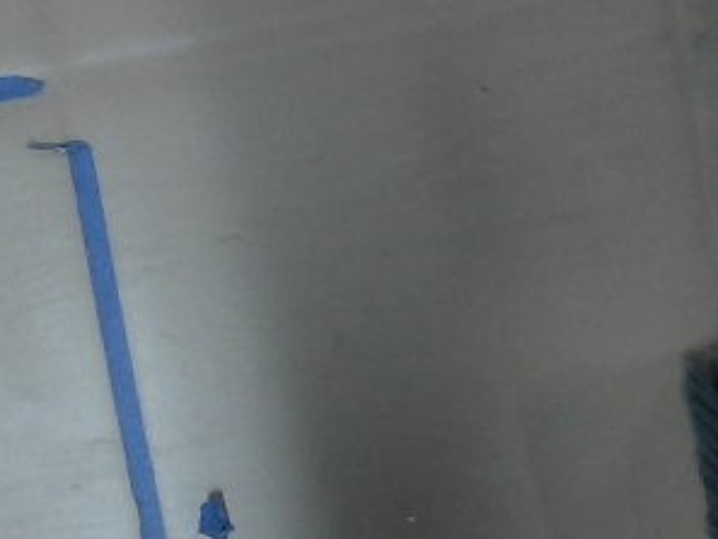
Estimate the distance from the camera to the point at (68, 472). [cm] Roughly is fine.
44 centimetres
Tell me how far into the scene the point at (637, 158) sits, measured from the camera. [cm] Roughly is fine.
44 centimetres
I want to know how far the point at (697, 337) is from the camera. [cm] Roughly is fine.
44 centimetres
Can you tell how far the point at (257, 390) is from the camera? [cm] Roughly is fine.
44 centimetres
